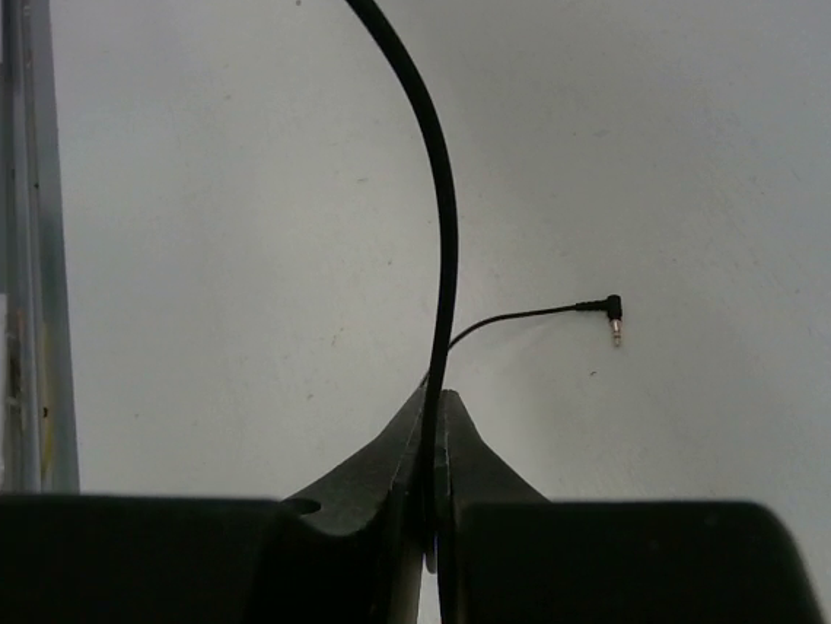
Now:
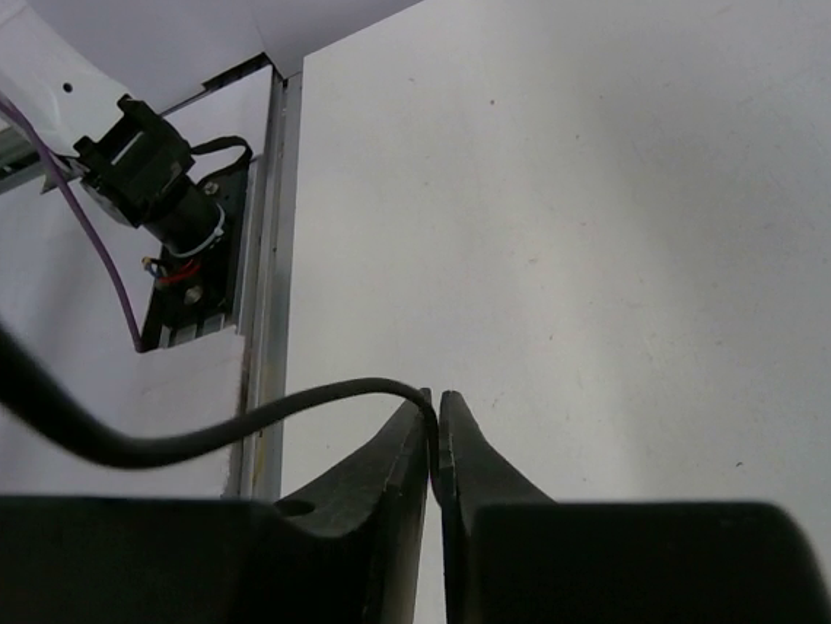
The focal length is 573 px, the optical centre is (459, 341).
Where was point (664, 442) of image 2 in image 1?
[518, 361]
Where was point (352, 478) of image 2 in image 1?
on the gripper
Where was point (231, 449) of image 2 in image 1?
[5, 437]
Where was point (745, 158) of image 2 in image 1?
[573, 63]
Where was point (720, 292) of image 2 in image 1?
[560, 202]
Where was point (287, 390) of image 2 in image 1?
[73, 355]
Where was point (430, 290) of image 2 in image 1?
[245, 221]
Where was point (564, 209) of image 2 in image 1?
[391, 122]
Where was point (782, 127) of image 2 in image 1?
[605, 32]
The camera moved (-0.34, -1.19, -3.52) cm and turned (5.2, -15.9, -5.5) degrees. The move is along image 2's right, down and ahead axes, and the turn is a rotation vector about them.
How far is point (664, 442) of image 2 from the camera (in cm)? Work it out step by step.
In image 1: (518, 361)
Lens distortion: small
Corrected for the turn = (518, 361) rotated by (-5.2, 15.9, 5.5) degrees = (684, 431)
Shift in x = 684 - 664 = 20 px
Pixels from centre = 684 - 459 = 225 px
Depth = (focal length · move right - pixels from centre · move ahead) / shift = (573 · (-0.34) - 225 · (-3.52)) / 20 = (-194.82 - (-792)) / 20 = 597.18 / 20 = 29.9 cm
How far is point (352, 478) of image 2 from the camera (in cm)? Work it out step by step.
In image 1: it moves with the camera, so can't triangulate
Depth by eye ≈ 8.8 cm
